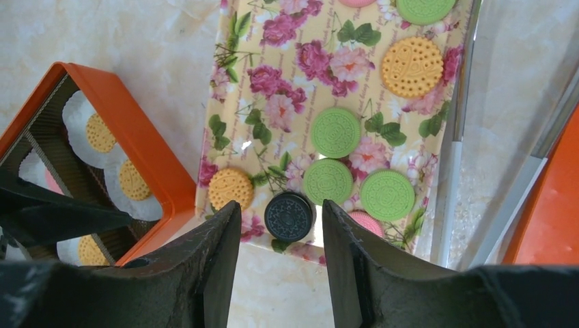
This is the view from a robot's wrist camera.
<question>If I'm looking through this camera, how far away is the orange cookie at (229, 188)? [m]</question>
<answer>The orange cookie at (229, 188) sits about 0.294 m away.</answer>
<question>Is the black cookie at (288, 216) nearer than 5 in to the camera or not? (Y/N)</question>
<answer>N</answer>
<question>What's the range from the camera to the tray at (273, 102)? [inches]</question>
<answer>Around 11.2 in.</answer>
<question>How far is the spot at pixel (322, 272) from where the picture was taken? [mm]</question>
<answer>Roughly 287 mm.</answer>
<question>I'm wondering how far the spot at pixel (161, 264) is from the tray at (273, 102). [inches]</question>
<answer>Around 9.0 in, point to point.</answer>
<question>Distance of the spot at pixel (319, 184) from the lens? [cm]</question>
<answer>It's 27.1 cm away.</answer>
